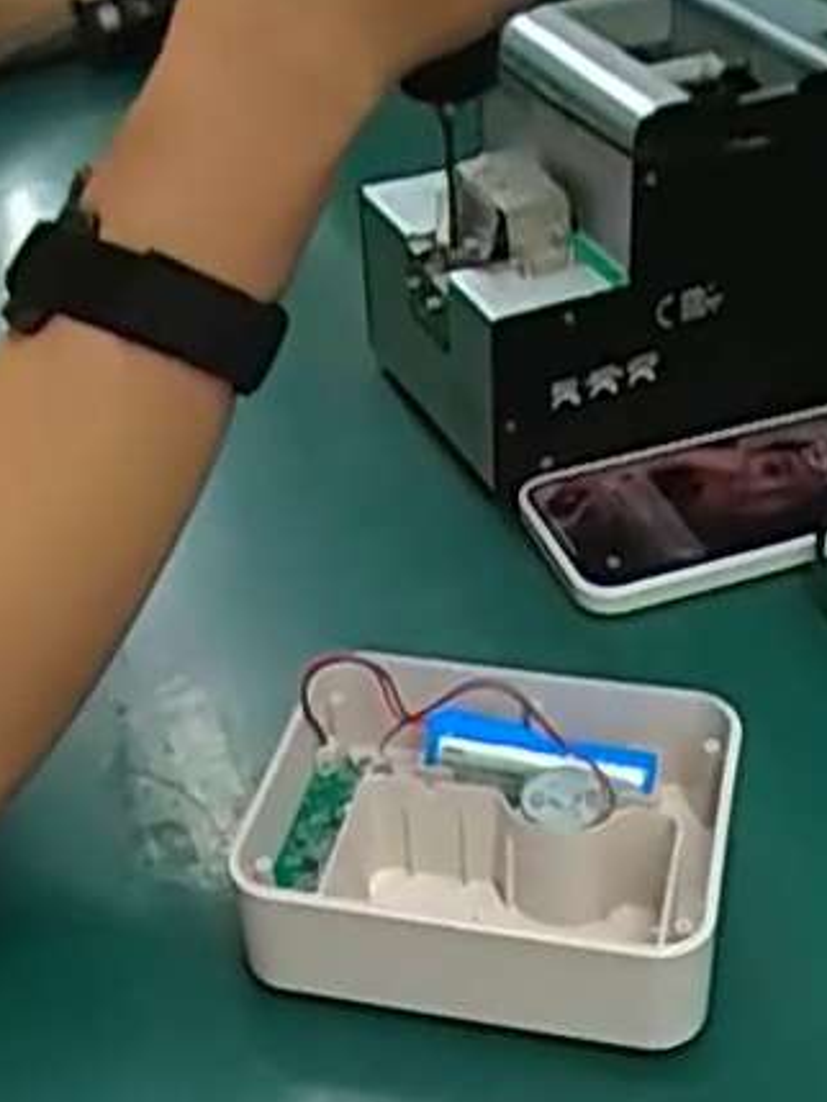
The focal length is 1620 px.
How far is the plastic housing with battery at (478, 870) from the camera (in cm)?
45.0
